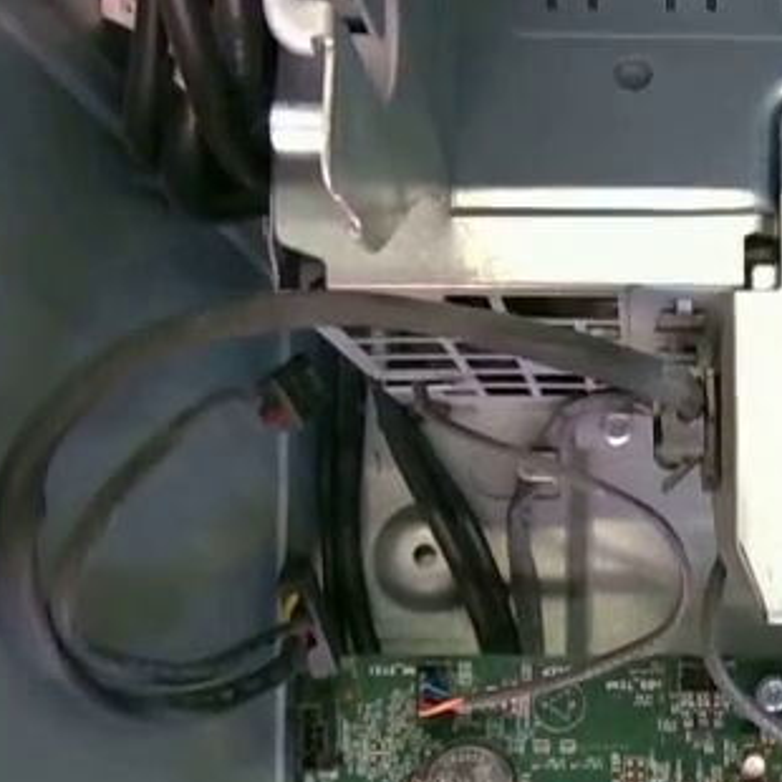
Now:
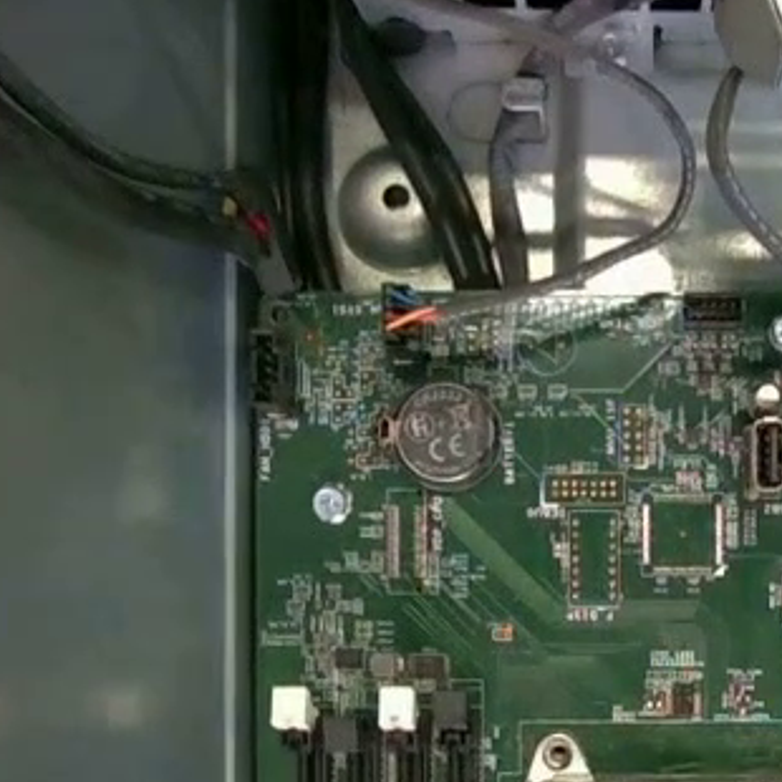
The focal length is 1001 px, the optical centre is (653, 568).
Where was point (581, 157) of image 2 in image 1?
[590, 518]
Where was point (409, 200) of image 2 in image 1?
[436, 557]
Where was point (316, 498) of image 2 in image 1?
out of view
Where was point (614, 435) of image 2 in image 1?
out of view
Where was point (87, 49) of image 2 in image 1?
[175, 557]
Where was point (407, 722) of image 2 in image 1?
out of view
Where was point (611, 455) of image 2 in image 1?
out of view
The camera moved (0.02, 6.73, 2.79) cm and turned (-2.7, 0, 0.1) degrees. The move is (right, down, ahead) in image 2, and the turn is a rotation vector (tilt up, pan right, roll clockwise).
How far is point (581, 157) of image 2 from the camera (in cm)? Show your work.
Match in image 1: (590, 518)
Lens distortion: small
Corrected for the turn = (590, 518) rotated by (2.7, 0, -0.1) degrees = (590, 471)
Parallax in y = 471 - 157 = 314 px
Pixels from centre = 471 - 568 = -97 px
Depth = (focal length · move down - pixels from centre · move ahead) / parallax = (1001 · 6.73 - (-97) · 2.79) / 314 = (6736.73 - (-270.63)) / 314 = 7007.36 / 314 = 22.3 cm
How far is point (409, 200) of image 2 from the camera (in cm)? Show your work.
Match in image 1: (436, 557)
Lens distortion: small
Corrected for the turn = (436, 557) rotated by (2.7, 0, -0.1) degrees = (436, 510)
Parallax in y = 510 - 200 = 310 px
Pixels from centre = 510 - 568 = -58 px
Depth = (focal length · move down - pixels from centre · move ahead) / parallax = (1001 · 6.73 - (-58) · 2.79) / 310 = (6736.73 - (-161.82)) / 310 = 6898.55 / 310 = 22.3 cm
